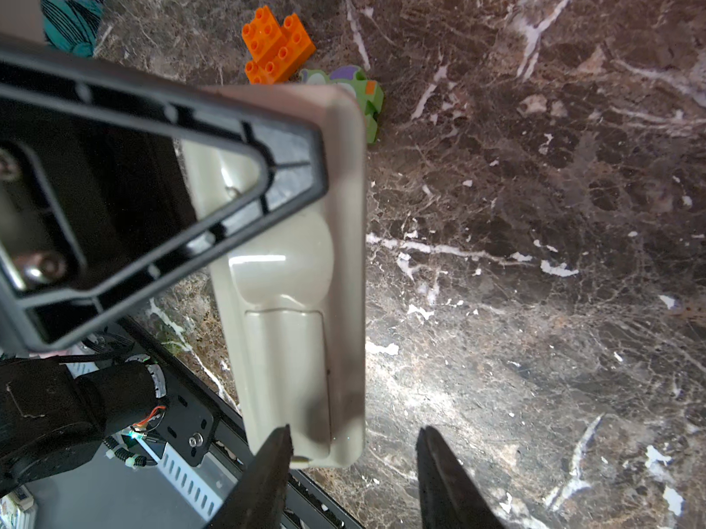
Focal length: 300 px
Measured from the camera, the remote control at pixel (288, 292) is 87 mm away.
The arm's lateral step to align the jaws with the remote control at pixel (288, 292) is 17 mm left.
The straight-line distance between the gripper tips and the orange brick block at pixel (277, 46) is 284 mm.
To face the remote control at pixel (288, 292) head-on, the arm should shift in its camera frame up.
